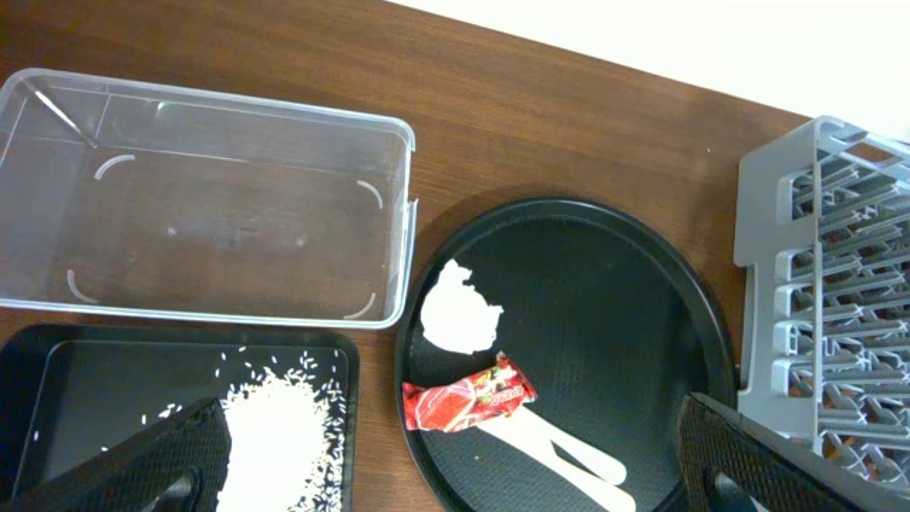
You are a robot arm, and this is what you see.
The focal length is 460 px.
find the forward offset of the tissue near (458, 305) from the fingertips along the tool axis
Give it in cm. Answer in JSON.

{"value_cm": 33.2}

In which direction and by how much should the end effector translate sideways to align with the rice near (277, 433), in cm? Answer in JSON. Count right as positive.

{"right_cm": -16.0}

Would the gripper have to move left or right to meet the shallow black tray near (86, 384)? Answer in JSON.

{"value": "left"}

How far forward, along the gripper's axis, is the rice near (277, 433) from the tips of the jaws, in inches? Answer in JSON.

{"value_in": 8.8}

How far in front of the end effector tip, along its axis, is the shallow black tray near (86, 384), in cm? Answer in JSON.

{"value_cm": 22.7}

